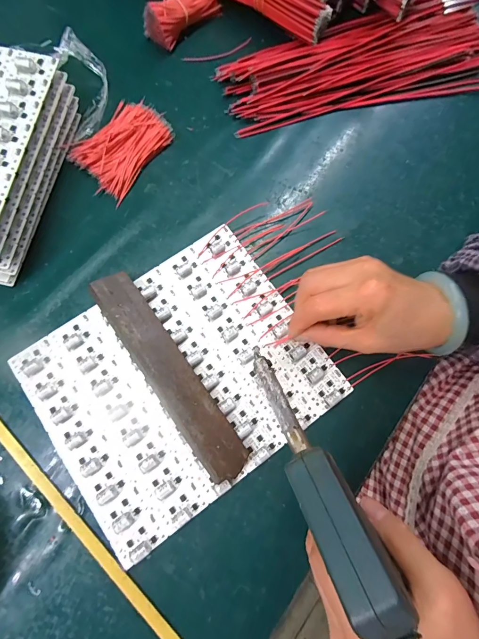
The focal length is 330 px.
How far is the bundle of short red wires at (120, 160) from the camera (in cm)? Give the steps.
Edges: (160, 115), (98, 191)
True span ~ 10.3 cm
Span in pixels = sqrt((160 - 98)**2 + (191 - 115)**2) = 98 px
Depth = focal length * true span / span in pixels = 330 * 10.3 / 98 = 34.7 cm
